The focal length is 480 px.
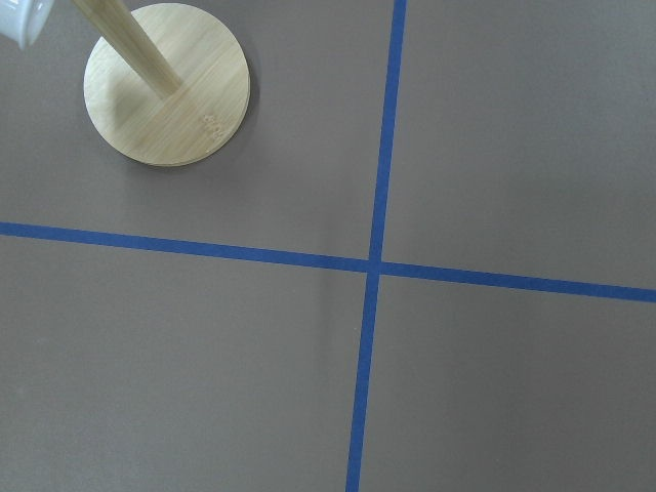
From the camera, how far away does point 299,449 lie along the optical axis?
363 millimetres

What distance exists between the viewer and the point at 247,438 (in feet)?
1.192

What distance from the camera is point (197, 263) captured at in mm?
369

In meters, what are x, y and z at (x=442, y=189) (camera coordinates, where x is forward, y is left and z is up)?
(0.373, -0.089, 0.047)

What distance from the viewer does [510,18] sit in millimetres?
379

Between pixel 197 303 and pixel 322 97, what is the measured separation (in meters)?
0.188

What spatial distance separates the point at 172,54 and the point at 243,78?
0.057 meters

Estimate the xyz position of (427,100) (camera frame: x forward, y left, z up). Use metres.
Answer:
(0.376, -0.078, 0.117)

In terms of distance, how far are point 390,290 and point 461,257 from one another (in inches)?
2.42

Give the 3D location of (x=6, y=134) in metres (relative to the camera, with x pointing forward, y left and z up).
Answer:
(0.374, 0.254, 0.090)

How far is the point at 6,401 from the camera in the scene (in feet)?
1.195

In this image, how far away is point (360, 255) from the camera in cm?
37.0

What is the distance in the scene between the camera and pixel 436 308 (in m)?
0.369

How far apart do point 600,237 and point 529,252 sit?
0.057 meters

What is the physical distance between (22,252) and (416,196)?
310 mm

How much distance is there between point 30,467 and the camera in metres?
0.362

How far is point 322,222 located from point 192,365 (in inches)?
5.84

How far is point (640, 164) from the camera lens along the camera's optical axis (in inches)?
14.73
